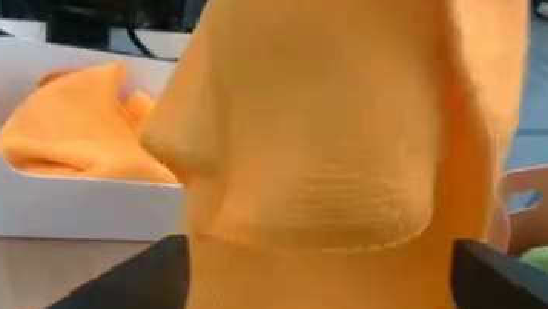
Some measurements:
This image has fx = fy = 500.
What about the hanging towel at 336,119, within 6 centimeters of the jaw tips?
Yep.
